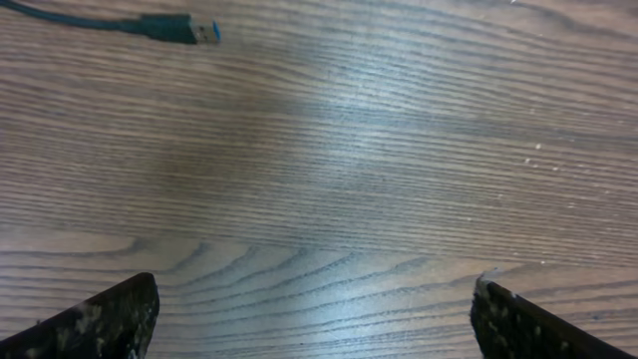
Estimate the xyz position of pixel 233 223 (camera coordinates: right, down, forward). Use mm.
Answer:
(-53, 27, 199)

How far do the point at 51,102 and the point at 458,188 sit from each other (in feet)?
0.80

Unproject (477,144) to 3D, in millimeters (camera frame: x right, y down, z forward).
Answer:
(97, -22, 199)

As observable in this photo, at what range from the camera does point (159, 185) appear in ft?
0.63

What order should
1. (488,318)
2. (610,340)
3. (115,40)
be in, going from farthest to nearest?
(610,340) → (115,40) → (488,318)

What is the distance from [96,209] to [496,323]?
0.692 ft

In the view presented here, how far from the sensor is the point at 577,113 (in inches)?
7.84

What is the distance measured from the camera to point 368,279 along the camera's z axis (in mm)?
213

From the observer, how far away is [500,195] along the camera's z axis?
0.679ft

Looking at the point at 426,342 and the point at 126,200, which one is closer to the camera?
the point at 126,200

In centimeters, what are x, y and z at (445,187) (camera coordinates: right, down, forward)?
(7.9, 0.5, 20.3)

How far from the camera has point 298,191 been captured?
0.649 ft

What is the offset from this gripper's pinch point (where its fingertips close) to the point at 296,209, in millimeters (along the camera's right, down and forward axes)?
(-13, -15, 105)

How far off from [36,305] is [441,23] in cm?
30.0

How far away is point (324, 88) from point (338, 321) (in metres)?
0.15

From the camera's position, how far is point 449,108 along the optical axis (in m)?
0.19

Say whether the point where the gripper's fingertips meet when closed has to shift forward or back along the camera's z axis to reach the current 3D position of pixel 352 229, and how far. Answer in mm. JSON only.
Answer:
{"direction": "forward", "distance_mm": 110}

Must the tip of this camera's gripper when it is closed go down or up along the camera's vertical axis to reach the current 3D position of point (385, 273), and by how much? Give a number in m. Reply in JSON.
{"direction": "down", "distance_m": 0.028}

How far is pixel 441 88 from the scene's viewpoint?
0.19 meters

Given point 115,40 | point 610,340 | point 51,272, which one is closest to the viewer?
point 115,40

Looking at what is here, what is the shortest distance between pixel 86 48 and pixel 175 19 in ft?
0.17

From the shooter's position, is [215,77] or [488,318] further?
[215,77]

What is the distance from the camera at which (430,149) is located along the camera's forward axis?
0.648ft

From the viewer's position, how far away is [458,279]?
0.22m

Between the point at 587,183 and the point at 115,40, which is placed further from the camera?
the point at 587,183

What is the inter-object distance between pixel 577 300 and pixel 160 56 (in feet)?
1.03

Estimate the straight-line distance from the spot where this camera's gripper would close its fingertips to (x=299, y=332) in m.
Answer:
0.14
